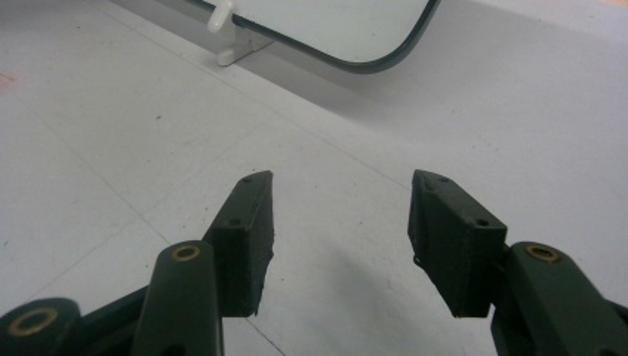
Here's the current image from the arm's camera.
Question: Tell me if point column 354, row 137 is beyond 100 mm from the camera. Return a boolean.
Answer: true

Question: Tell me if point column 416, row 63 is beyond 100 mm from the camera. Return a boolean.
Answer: true

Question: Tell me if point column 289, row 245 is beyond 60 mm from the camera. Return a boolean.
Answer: true

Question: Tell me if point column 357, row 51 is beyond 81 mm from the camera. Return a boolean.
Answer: true

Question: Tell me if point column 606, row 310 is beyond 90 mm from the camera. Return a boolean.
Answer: false

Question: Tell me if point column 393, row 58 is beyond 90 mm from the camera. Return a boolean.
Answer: true

